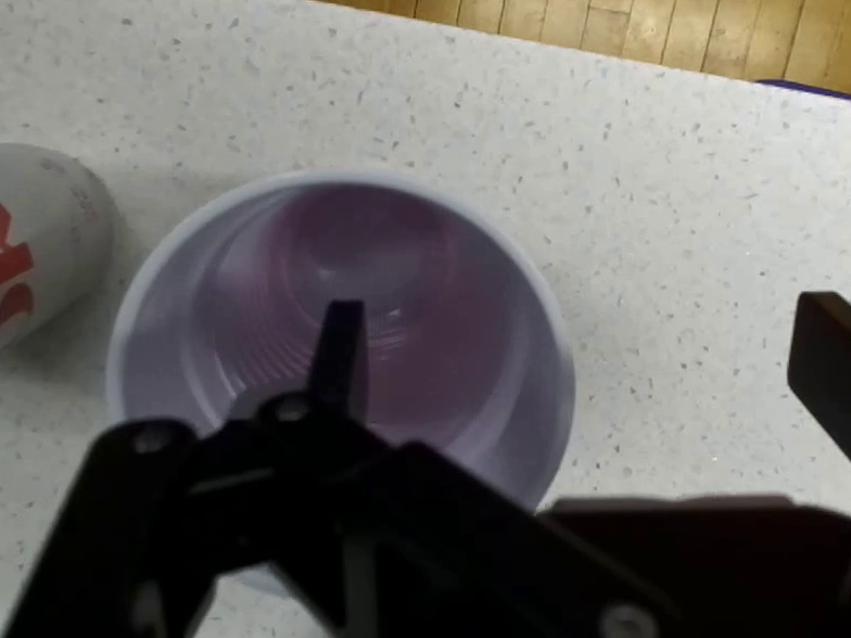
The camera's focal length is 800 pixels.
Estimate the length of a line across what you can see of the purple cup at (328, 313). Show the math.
Physical span: about 8.9 cm
Edges: (138, 272), (572, 366)
Apparent span = sqrt((572 - 138)^2 + (366 - 272)^2) = 444 px
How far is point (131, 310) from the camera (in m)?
0.155
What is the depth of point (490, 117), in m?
0.269
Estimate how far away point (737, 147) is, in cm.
27.1
